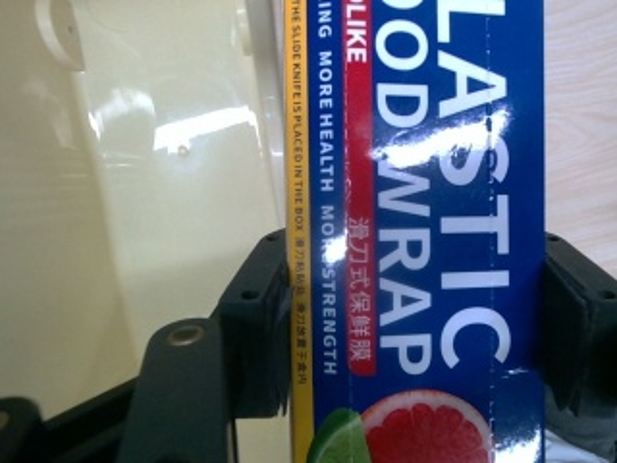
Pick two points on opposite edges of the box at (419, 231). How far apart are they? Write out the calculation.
Actual size ~ 5.3 cm
Edge pixels: (288, 231), (542, 231)
Size in the image = 542 - 288 = 254 px
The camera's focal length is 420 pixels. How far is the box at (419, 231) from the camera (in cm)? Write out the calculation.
Depth = focal length * actual size / size in the image = 420 * 5.3 / 254 = 8.8 cm
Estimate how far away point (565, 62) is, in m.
0.40
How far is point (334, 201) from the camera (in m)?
0.08
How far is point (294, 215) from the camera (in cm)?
8.4
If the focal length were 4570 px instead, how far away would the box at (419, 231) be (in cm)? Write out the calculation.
Depth = focal length * actual size / size in the image = 4570 * 5.3 / 254 = 95.4 cm
